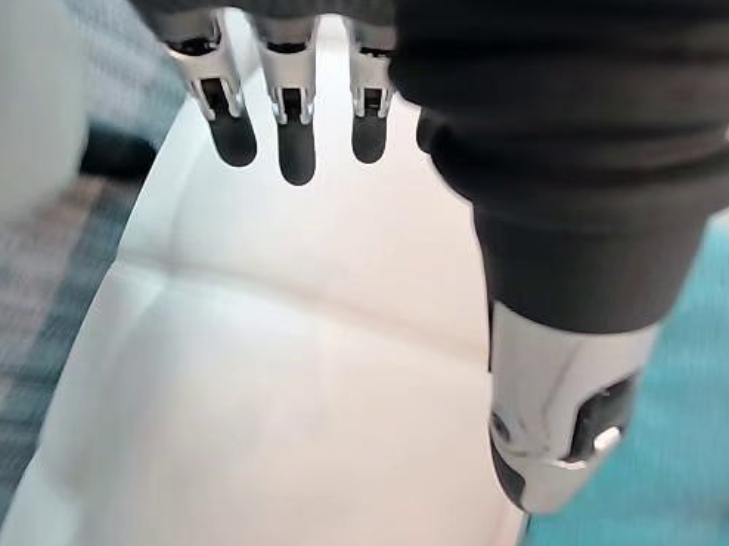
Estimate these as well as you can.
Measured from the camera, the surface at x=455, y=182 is 0.07 m away.
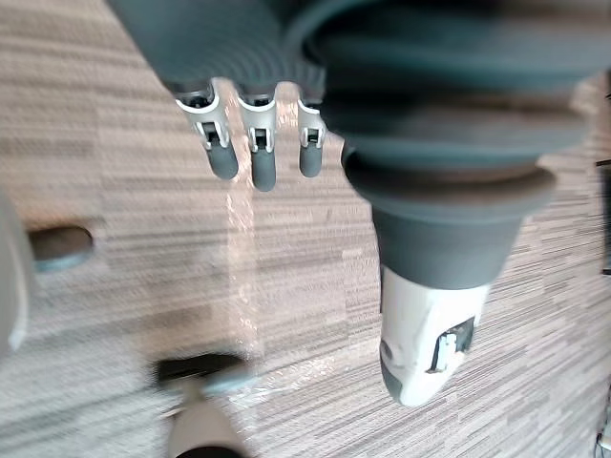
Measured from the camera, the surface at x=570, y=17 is 0.05 m away.
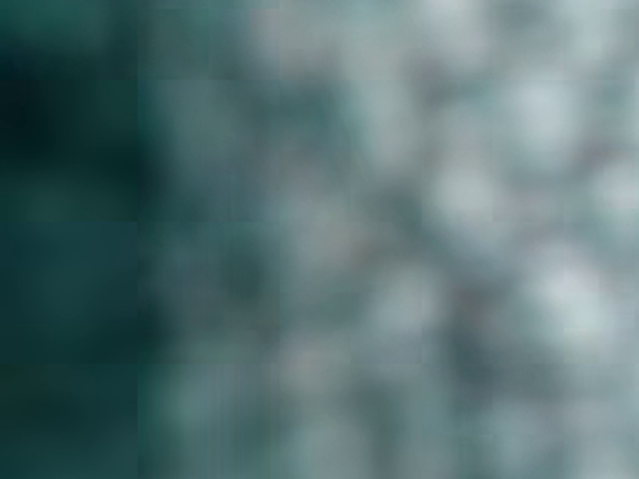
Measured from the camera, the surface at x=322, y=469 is 0.03 m away.
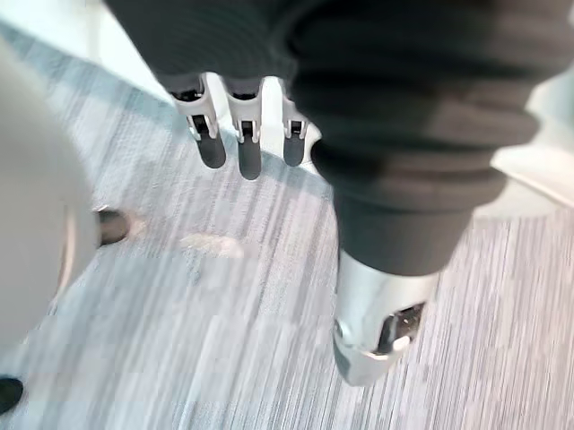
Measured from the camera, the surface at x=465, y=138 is 0.05 m away.
